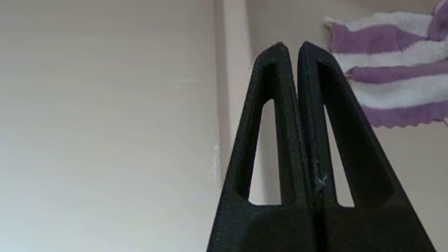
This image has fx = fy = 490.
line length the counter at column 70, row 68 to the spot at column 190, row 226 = 15.8 centimetres
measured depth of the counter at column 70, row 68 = 36.8 centimetres
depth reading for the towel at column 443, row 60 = 45.2 centimetres
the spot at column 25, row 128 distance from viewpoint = 33.8 centimetres
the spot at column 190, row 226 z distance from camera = 29.6 centimetres
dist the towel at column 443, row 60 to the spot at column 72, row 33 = 33.8 centimetres
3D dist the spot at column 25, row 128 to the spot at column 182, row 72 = 11.5 centimetres
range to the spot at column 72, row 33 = 38.8 centimetres
